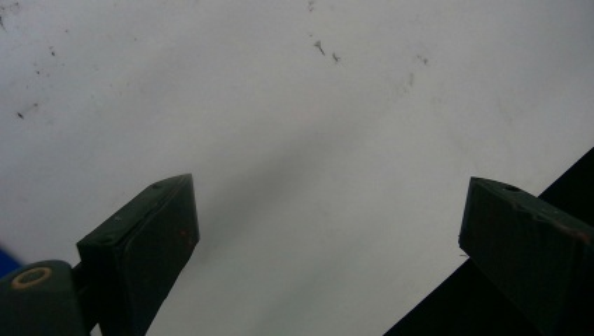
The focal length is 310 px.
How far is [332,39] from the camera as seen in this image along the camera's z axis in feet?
0.566

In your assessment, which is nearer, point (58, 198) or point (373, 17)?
point (58, 198)

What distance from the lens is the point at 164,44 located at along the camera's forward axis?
15.0 centimetres

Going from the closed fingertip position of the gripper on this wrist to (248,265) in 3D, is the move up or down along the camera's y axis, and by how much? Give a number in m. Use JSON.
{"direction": "down", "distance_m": 0.050}

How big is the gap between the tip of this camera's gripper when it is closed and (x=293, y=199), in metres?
0.069

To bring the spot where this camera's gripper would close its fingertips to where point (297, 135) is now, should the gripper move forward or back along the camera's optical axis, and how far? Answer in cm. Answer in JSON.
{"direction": "forward", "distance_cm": 6.2}

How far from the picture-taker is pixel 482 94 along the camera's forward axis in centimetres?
20.2

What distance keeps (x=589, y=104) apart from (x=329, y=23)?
207 mm

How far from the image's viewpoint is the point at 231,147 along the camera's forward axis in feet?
0.552

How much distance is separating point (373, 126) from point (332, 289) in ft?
0.347

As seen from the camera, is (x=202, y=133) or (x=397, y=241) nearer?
(x=202, y=133)

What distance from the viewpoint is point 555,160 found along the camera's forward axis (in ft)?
0.723

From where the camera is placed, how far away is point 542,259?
6.6 cm

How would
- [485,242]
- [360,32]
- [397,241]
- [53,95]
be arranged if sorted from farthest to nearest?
1. [397,241]
2. [360,32]
3. [53,95]
4. [485,242]

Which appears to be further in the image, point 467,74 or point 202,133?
point 467,74

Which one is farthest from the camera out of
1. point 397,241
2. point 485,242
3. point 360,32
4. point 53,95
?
point 397,241

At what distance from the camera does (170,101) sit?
15.6cm

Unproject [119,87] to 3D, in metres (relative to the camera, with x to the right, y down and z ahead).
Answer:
(-0.087, -0.040, 0.149)

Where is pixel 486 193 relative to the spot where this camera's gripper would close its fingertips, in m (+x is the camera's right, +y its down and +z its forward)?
(0.043, 0.000, -0.030)

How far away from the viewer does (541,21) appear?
0.672 feet

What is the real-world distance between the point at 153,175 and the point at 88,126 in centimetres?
3.8

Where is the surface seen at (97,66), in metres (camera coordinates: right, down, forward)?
(-0.095, -0.049, 0.144)

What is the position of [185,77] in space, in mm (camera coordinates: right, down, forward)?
(-57, -47, 156)

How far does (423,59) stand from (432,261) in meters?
0.135

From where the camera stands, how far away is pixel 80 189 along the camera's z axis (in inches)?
6.00

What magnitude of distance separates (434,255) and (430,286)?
0.024m

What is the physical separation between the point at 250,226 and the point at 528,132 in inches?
7.99
